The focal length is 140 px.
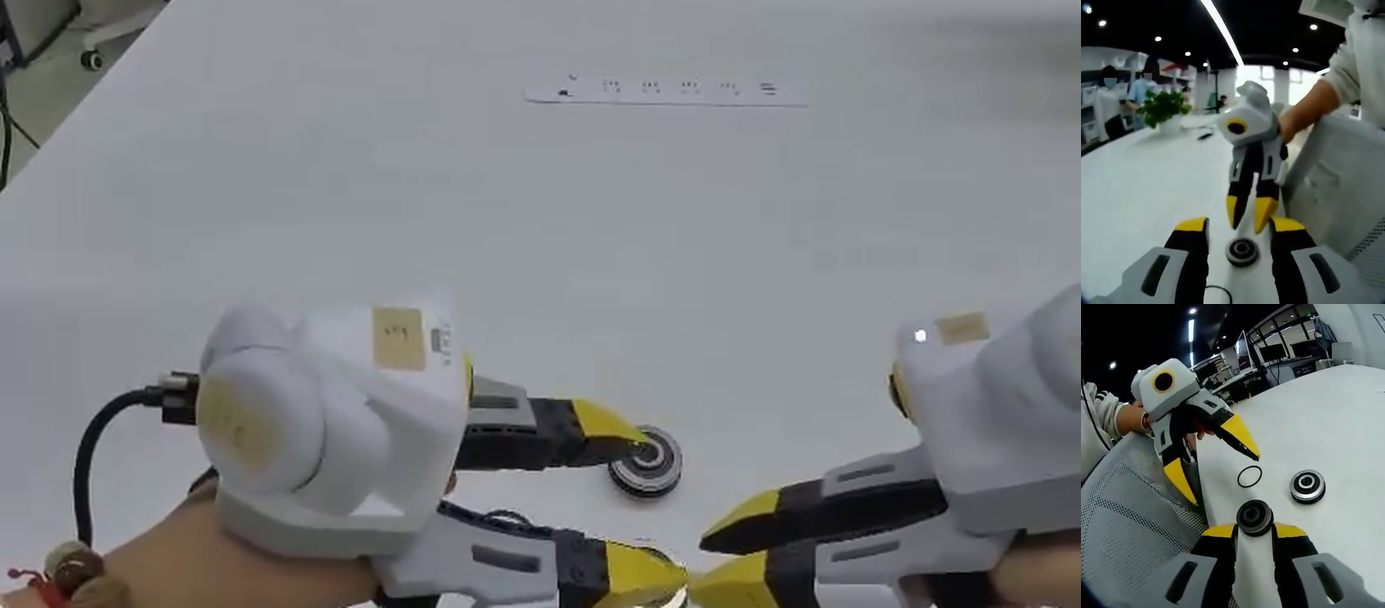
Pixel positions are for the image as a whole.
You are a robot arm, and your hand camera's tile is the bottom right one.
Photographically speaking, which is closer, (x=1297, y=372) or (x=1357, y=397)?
(x=1357, y=397)

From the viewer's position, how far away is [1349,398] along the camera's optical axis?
0.237 metres

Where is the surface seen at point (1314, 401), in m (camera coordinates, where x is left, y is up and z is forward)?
(-0.221, 0.155, 0.304)

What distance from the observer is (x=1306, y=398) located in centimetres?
34.1

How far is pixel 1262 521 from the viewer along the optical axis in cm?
12.7

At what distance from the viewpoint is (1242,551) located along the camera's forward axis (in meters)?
0.126

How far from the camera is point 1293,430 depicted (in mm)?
249

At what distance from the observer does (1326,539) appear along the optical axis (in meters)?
0.089

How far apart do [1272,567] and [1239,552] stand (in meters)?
0.044

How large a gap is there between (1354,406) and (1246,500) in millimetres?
320

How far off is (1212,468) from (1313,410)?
10.73 inches

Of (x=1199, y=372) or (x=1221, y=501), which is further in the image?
(x=1199, y=372)

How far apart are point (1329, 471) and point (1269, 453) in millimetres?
110

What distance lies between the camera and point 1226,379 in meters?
4.190

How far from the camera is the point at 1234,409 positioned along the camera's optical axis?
21.70 inches

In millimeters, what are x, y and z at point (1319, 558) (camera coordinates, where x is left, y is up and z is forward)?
(-39, -49, 40)

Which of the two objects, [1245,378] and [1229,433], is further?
[1245,378]
